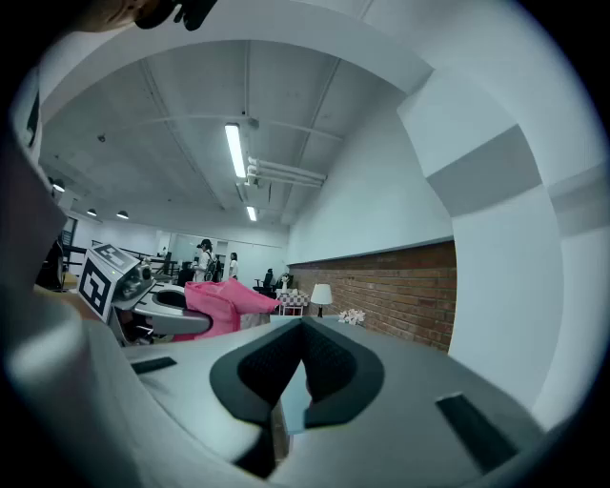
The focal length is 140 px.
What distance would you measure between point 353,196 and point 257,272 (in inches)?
169.03

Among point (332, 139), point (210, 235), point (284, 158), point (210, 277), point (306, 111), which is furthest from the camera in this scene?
point (210, 235)

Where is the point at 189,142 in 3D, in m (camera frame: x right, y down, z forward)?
(-2.035, -1.782, 1.800)

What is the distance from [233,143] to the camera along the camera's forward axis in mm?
1589

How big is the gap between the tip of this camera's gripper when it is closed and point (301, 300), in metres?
2.57

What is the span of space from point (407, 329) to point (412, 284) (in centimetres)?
29.0

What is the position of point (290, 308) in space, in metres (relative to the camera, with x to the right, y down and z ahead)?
(-0.271, 1.250, 2.591)

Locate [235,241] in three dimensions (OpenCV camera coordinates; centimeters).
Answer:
(-239.6, -5.4, 472.4)

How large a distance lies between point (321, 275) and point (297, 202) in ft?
6.91

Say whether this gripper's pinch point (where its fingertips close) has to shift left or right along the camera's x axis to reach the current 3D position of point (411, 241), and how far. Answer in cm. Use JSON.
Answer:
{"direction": "right", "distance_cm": 60.1}

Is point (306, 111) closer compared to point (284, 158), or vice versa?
point (306, 111)

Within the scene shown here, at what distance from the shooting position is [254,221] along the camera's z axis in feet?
16.39

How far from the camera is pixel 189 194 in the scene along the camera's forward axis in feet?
11.80

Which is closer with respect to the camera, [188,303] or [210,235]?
[188,303]

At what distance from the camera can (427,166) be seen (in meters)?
0.41

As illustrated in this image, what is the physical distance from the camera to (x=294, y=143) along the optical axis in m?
1.99

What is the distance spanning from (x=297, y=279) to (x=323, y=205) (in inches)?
86.11

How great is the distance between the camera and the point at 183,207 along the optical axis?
4.16 metres

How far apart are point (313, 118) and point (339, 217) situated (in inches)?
50.65

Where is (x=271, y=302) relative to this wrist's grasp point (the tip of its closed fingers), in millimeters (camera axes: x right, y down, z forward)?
(-33, 18, 55)

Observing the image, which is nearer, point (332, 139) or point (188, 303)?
point (188, 303)

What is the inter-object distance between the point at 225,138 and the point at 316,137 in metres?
1.49

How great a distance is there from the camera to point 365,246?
42.74 inches

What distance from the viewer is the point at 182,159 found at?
2177 mm

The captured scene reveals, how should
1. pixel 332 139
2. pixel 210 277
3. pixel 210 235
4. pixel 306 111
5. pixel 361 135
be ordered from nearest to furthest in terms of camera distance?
pixel 361 135 < pixel 306 111 < pixel 332 139 < pixel 210 277 < pixel 210 235

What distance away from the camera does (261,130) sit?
1.73 metres

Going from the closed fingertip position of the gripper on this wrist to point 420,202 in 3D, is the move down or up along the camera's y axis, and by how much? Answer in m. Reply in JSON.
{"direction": "up", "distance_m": 0.275}
